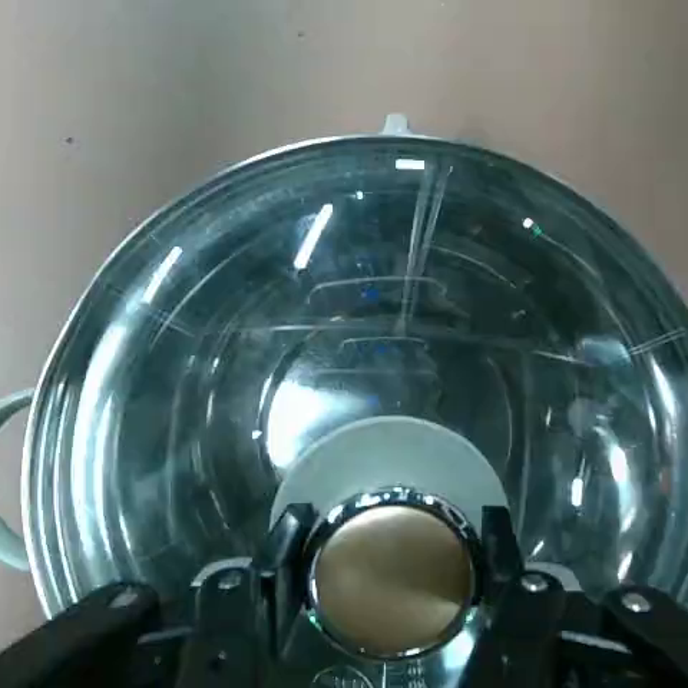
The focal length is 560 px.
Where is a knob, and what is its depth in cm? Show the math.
Position in the image: (393, 566)
Opposite edges: (336, 636), (446, 526)
Apparent size = √((446 − 336)² + (636 − 526)²) = 156 px
Actual size ≈ 3.7 cm
Depth = focal length × actual size / apparent size = 560 × 3.7 / 156 = 13.3 cm
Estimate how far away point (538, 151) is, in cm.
31.7
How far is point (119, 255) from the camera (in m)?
0.18
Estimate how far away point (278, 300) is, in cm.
23.0
